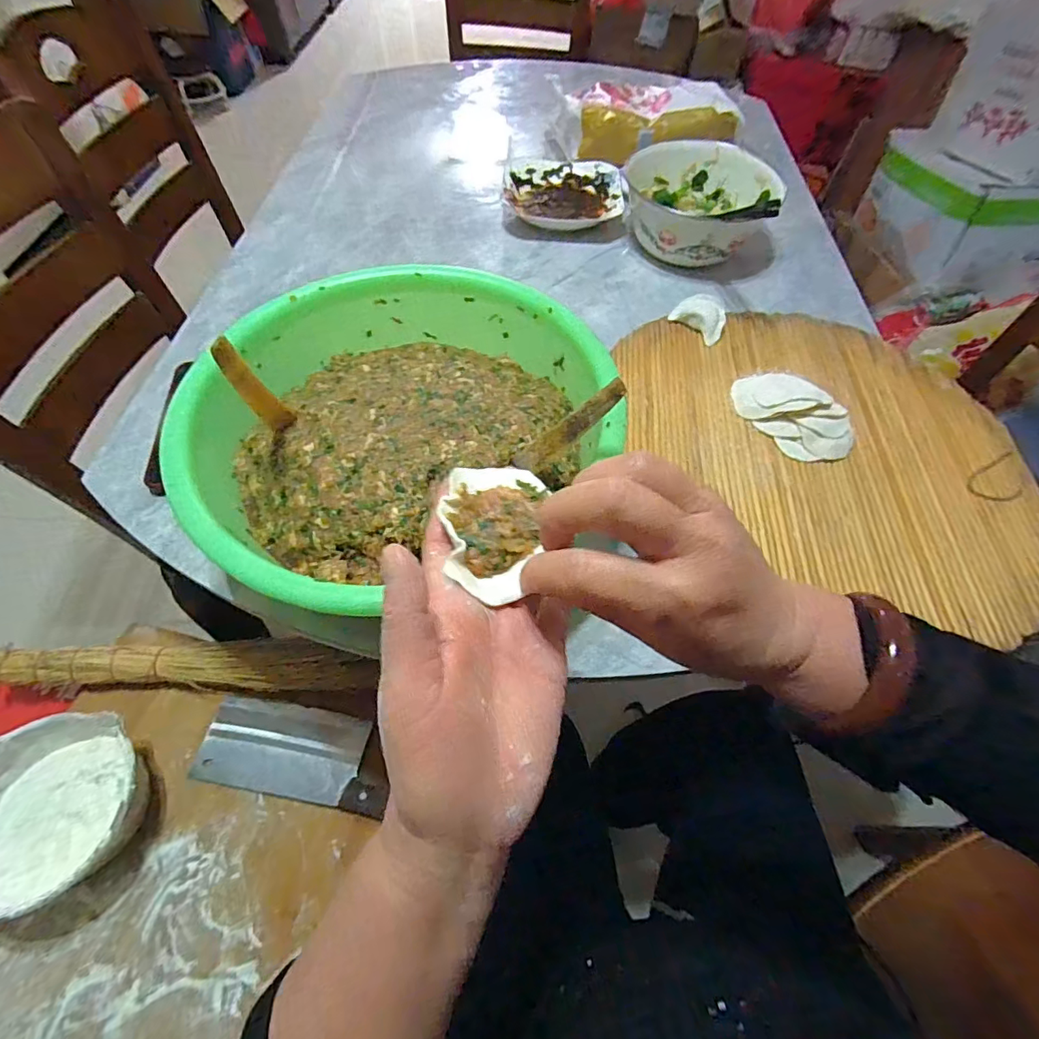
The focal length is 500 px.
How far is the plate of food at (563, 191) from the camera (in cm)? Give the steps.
Edges: (503, 193), (624, 197)
Physical size ≈ 17.8 cm
Size in pixels = √((624 - 503)² + (197 - 193)²) = 121 px
Depth = focal length · physical size / size in pixels = 500 · 17.8 / 121 = 73.6 cm
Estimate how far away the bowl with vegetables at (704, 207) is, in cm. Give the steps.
Edges: (626, 193), (785, 193)
Physical size ≈ 21.3 cm
Size in pixels = 785 - 626 = 159 px
Depth = focal length · physical size / size in pixels = 500 · 21.3 / 159 = 67.0 cm
